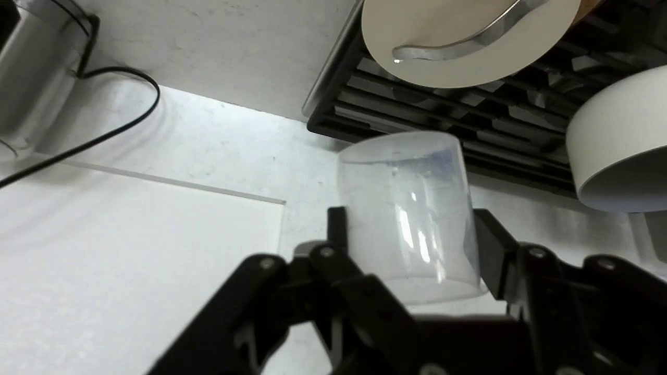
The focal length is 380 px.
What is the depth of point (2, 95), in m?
0.40
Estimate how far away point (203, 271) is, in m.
0.54
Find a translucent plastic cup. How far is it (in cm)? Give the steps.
Pixel: (404, 191)
Endpoints: (394, 134), (422, 303)
Size in the image = sqrt((422 - 394)**2 + (303 - 134)**2) = 171 px
Real size ~ 6.9 cm
Depth = focal length * real size / size in the image = 380 * 6.9 / 171 = 15.3 cm
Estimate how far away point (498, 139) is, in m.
0.61
